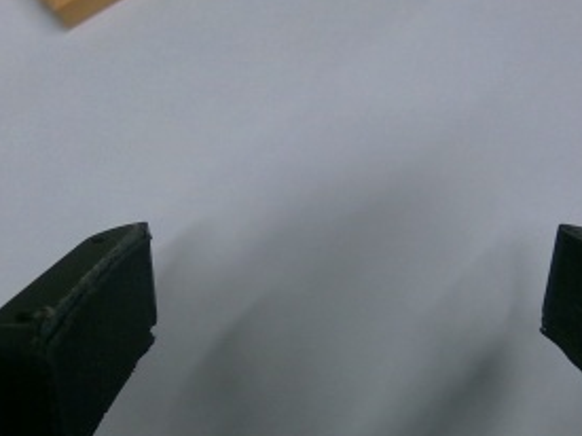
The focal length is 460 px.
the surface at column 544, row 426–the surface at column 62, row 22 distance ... 20 cm
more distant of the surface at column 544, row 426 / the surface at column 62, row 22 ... the surface at column 62, row 22
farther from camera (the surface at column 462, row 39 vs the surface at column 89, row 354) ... the surface at column 462, row 39
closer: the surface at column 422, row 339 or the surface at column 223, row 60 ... the surface at column 422, row 339
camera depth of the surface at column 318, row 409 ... 11 cm
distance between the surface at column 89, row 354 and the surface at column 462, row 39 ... 15 cm
